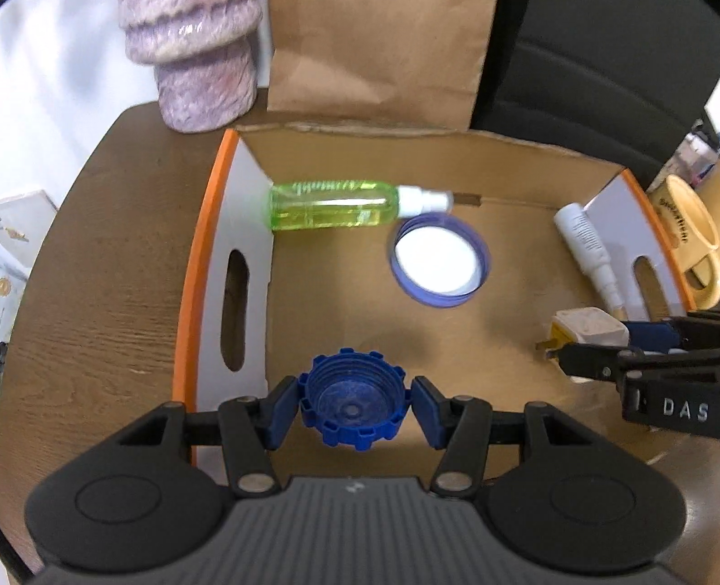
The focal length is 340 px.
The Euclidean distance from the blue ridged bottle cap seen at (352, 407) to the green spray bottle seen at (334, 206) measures 13.4 cm.
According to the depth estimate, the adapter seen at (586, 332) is 16.4 cm from the camera.
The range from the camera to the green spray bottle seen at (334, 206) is 22.2 cm.
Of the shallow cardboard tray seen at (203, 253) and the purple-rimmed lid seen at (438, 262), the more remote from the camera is the purple-rimmed lid.
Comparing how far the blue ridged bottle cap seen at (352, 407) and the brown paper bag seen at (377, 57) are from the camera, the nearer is the blue ridged bottle cap.
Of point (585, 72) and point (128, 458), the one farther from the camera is point (585, 72).
